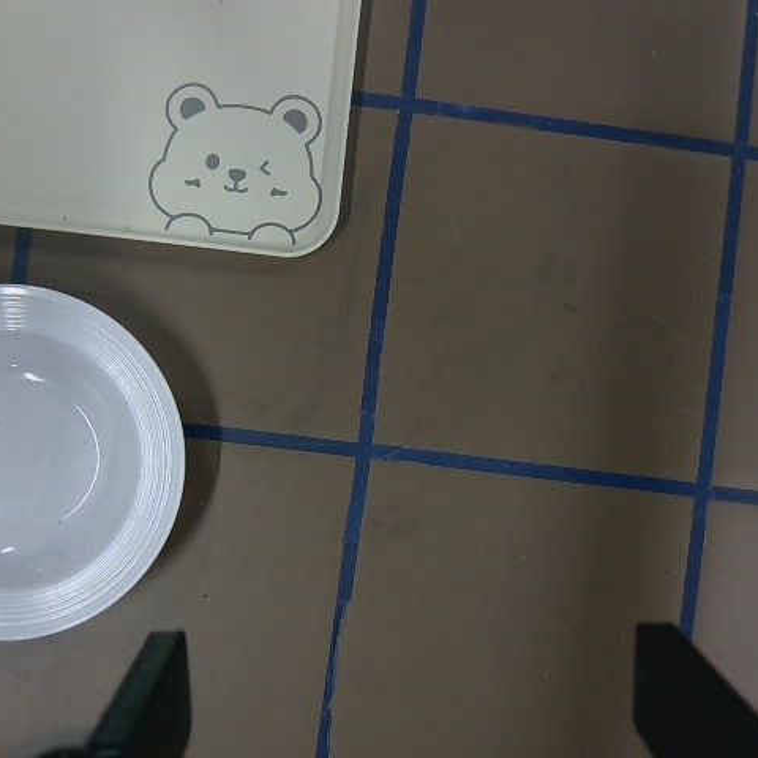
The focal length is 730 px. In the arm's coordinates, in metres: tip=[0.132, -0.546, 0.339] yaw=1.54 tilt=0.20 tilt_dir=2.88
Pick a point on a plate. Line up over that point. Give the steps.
Plate: pixel (8, 457)
Spot straight below the gripper: (350, 503)
Gap right in the image ≈ -0.227 m
Gap up in the image ≈ 0.037 m
Image right, in the arm's axes = (cos(yaw), sin(yaw)) = (cos(1.54), sin(1.54)) = (0.031, 1.000)
Image up, in the arm's axes = (-sin(yaw), cos(yaw)) = (-1.000, 0.031)
Move = gap right × image right + gap up × image up = -0.227 × (0.031, 1.000) + 0.037 × (-1.000, 0.031) = (-0.044, -0.226) m
Target = tip + move = (0.132, -0.546) + (-0.044, -0.226) = (0.088, -0.772) m
Distance to move = √((-0.044)² + (-0.226)²) = 0.230 m
Lined up before the move (within 0.02 m)? 0.230 ≥ 0.02, so no
